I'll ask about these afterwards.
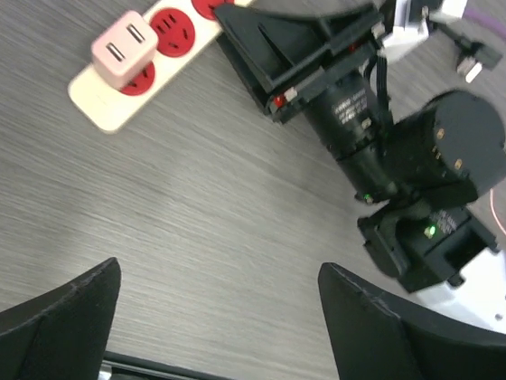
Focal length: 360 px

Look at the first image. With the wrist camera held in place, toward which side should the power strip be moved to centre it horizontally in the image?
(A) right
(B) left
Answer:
A
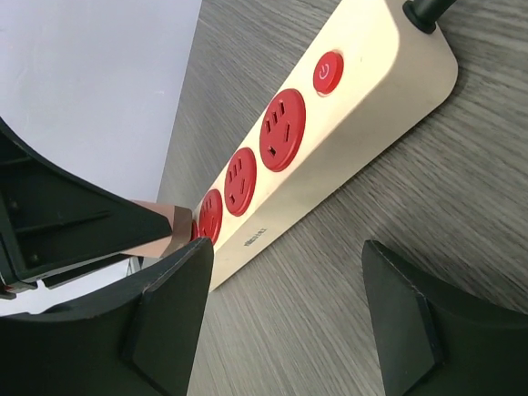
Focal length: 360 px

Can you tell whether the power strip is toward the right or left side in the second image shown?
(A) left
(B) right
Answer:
B
